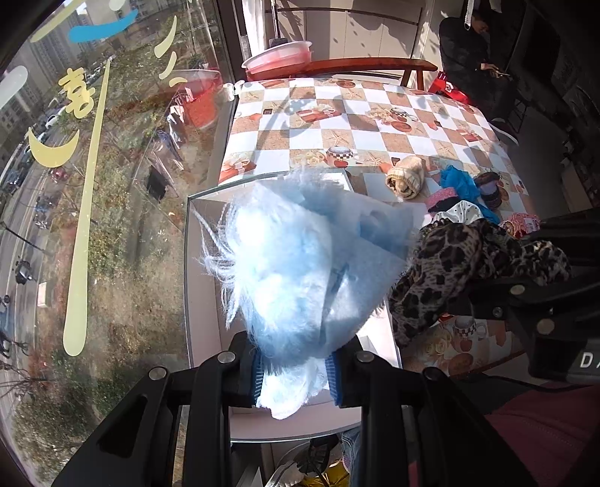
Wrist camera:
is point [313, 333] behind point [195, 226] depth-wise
No.
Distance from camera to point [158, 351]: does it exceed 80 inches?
No.
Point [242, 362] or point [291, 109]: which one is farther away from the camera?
point [291, 109]
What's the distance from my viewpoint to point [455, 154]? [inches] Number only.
16.0
